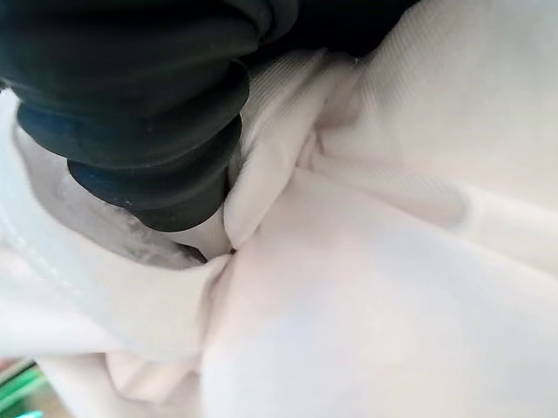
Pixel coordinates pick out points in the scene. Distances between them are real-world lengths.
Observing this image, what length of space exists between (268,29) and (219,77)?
0.02 metres

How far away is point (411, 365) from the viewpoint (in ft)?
0.29

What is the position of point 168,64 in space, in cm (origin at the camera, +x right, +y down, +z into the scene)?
(-1.9, -3.1, 5.3)

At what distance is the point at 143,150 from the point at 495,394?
0.404 feet

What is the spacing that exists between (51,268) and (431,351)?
121 mm

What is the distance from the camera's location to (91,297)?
0.262ft

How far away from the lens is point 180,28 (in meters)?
0.05

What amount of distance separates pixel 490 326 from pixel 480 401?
23 mm

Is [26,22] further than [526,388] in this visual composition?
No

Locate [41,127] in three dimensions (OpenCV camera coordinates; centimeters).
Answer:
(-5.0, -2.1, 6.2)

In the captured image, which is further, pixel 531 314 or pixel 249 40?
pixel 531 314

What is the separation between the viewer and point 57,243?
0.262 ft

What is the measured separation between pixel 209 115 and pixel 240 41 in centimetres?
1.7

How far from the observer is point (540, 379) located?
3.24 inches

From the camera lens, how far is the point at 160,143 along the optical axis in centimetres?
6.3

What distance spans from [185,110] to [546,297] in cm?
11.8

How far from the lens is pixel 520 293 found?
8.6cm

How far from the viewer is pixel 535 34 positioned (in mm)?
84

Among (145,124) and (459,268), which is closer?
(145,124)

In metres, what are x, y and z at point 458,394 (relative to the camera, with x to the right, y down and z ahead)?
(0.060, 0.054, 0.085)

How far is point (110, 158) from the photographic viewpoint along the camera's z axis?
0.06m
